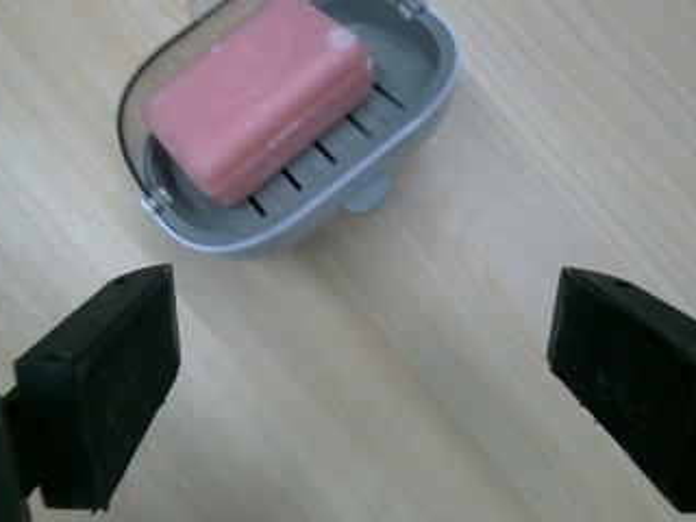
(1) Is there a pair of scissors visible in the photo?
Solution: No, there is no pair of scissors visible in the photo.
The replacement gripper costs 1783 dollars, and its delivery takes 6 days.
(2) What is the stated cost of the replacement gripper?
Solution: The stated cost of the replacement gripper is 1783 dollars.
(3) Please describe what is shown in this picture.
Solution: The picture shows a pink bar of soap resting in a grey, slotted soap dish on a light wood-grain surface, with the two dark jaws of a gripper visible at the sides.
(4) Answer this for the image: the spot at pixel (607, 188) closer to the camera than the dish located at (340, 201)? Return a boolean.
Solution: False
(5) I need to know if the spot at pixel (164, 253) is closer than 20 inches to the camera. Return a boolean.
Solution: True
